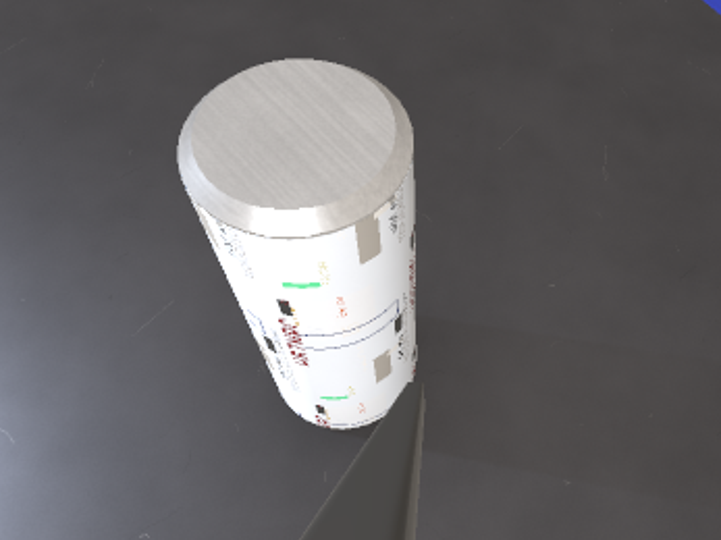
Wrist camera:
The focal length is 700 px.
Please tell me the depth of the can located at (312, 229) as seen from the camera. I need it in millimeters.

It's roughly 151 mm from the lens.

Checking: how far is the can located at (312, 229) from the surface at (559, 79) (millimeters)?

About 245 mm, straight-line.

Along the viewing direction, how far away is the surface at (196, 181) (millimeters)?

It's 158 mm away.

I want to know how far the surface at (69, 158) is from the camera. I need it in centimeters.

Around 34.0 cm.

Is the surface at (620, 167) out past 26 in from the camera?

no

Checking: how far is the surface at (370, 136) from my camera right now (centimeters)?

Somewhere near 16.0 cm.

